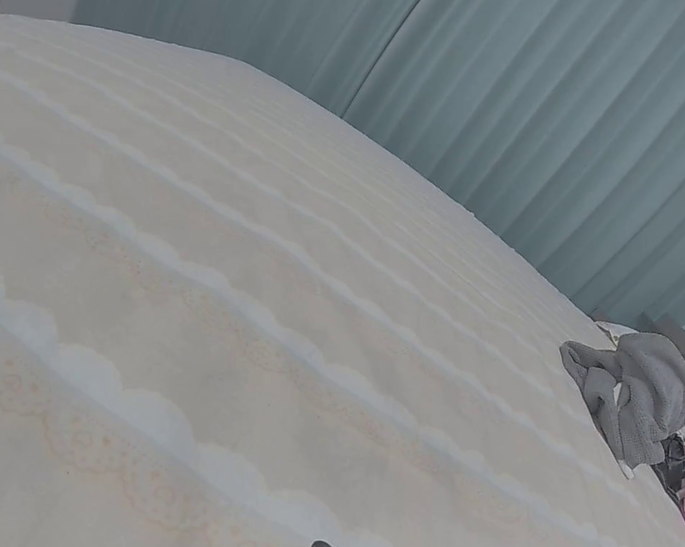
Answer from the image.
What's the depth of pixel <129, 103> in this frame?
31.9 cm

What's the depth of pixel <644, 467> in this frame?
36.6 cm

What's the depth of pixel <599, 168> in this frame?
129.1 cm

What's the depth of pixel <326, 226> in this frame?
31.2 cm

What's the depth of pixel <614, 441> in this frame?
31.4 cm

